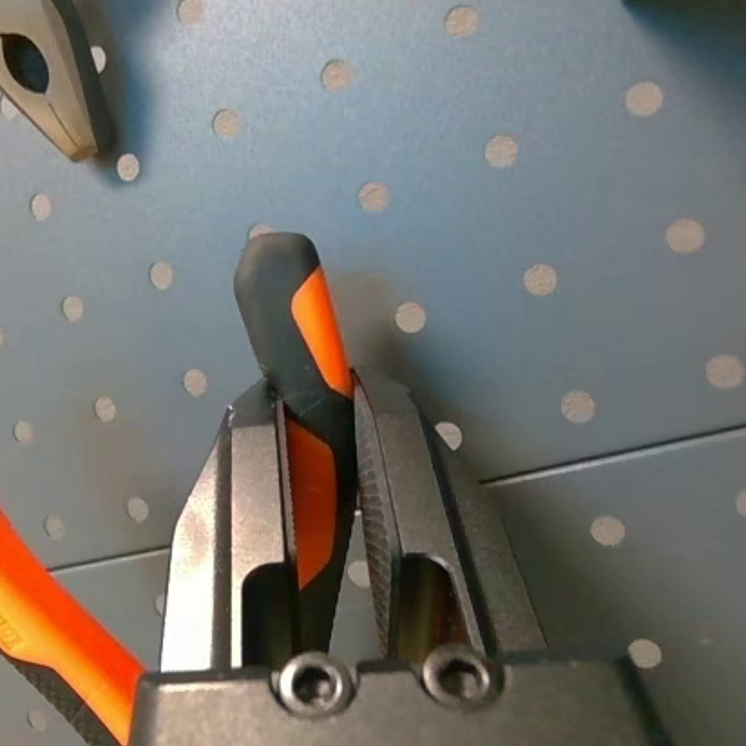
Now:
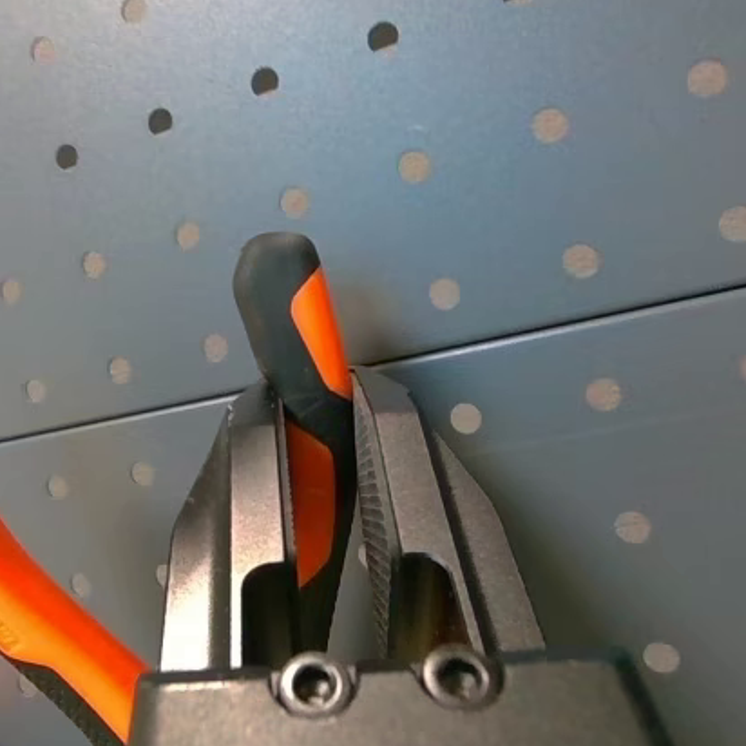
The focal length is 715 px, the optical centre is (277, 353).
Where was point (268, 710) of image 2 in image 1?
on the gripper
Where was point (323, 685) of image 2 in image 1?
on the gripper
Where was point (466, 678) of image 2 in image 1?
on the gripper
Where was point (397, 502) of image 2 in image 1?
on the gripper
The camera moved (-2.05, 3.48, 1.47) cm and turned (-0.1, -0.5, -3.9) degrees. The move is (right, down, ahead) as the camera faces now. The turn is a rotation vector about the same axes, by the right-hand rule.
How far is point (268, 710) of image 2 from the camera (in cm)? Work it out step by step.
In image 1: it moves with the camera, so can't triangulate
Estimated depth ~ 6.1 cm
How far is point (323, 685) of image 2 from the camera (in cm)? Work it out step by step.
In image 1: it moves with the camera, so can't triangulate
Estimated depth ~ 6.3 cm
